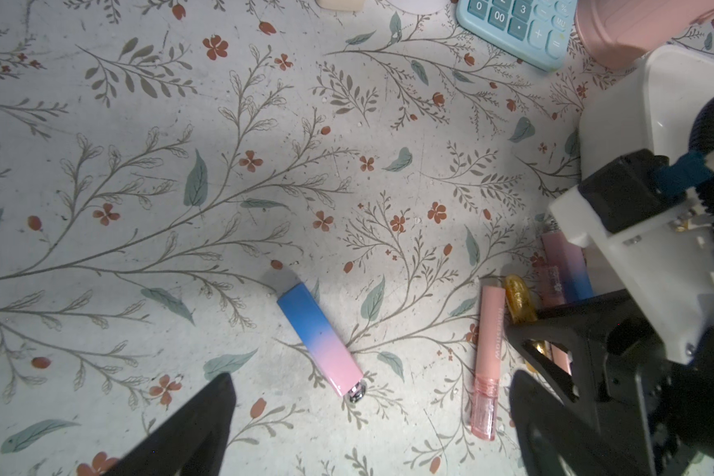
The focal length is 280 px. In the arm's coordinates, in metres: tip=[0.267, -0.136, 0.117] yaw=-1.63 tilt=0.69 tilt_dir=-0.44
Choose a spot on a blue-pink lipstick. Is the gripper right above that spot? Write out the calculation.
Blue-pink lipstick: pixel (319, 338)
Where the gripper would land: (331, 337)
Offset right in the image ≈ -0.008 m
Offset up in the image ≈ 0.001 m
Image right, in the arm's axes = (cos(yaw), sin(yaw)) = (cos(-1.63), sin(-1.63)) = (-0.059, -0.998)
Image up, in the arm's axes = (-sin(yaw), cos(yaw)) = (0.998, -0.059)
Move = offset right × image right + offset up × image up = -0.008 × (-0.059, -0.998) + 0.001 × (0.998, -0.059) = (0.001, 0.008) m
New position = tip + move = (0.267, -0.136) + (0.001, 0.008) = (0.268, -0.128) m
Distance to move = √(0.001² + 0.008²) = 0.008 m
Lined up (within 0.02 m)? 0.008 < 0.02, so yes
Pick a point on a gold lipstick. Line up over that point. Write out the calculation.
Gold lipstick: pixel (516, 297)
Where the gripper would land: (331, 337)
Offset right in the image ≈ 0.146 m
Offset up in the image ≈ 0.019 m
Image right, in the arm's axes = (cos(yaw), sin(yaw)) = (cos(-1.63), sin(-1.63)) = (-0.059, -0.998)
Image up, in the arm's axes = (-sin(yaw), cos(yaw)) = (0.998, -0.059)
Move = offset right × image right + offset up × image up = 0.146 × (-0.059, -0.998) + 0.019 × (0.998, -0.059) = (0.010, -0.147) m
New position = tip + move = (0.267, -0.136) + (0.010, -0.147) = (0.277, -0.283) m
Distance to move = √(0.010² + (-0.147)²) = 0.147 m
Lined up to begin with (within 0.02 m)? 0.147 ≥ 0.02, so no
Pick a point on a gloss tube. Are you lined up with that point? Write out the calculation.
Gloss tube: pixel (488, 362)
Where the gripper would land: (331, 337)
Offset right in the image ≈ 0.120 m
Offset up in the image ≈ -0.025 m
Image right, in the arm's axes = (cos(yaw), sin(yaw)) = (cos(-1.63), sin(-1.63)) = (-0.059, -0.998)
Image up, in the arm's axes = (-sin(yaw), cos(yaw)) = (0.998, -0.059)
Move = offset right × image right + offset up × image up = 0.120 × (-0.059, -0.998) + (-0.025) × (0.998, -0.059) = (-0.032, -0.118) m
New position = tip + move = (0.267, -0.136) + (-0.032, -0.118) = (0.235, -0.254) m
Distance to move = √((-0.032)² + (-0.118)²) = 0.122 m
Lined up (within 0.02 m)? 0.122 ≥ 0.02, so no
